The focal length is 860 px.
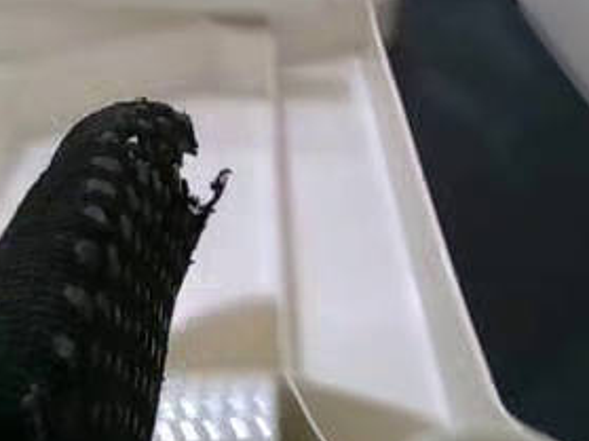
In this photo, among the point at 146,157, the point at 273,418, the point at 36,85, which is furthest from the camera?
the point at 36,85

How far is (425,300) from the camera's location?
274mm

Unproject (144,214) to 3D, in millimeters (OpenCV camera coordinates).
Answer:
(-15, -1, 83)

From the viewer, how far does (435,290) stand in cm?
27.4

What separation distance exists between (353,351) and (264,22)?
0.18m

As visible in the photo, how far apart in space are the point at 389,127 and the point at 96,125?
0.886ft

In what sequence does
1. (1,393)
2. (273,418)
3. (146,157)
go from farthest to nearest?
(273,418), (146,157), (1,393)

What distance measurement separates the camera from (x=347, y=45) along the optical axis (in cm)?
39.2

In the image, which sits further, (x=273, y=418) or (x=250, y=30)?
(x=250, y=30)

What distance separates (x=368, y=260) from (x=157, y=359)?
0.21 metres

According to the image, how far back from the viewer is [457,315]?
26.1cm

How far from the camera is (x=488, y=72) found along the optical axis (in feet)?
1.37

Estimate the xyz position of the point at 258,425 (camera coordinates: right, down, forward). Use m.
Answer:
(-0.009, 0.048, 0.213)

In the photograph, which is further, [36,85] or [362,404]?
[36,85]

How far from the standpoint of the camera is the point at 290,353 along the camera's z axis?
24.8cm

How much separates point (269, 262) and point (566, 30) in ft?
0.88

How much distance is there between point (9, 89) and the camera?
352 mm

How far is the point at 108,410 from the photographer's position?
7.1 cm

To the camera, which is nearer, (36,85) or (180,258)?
(180,258)

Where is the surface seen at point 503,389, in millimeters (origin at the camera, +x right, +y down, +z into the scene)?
(60, 48, 250)

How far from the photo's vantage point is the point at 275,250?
291 millimetres

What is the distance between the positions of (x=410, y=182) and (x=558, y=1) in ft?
0.72

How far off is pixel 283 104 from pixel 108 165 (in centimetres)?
29.0
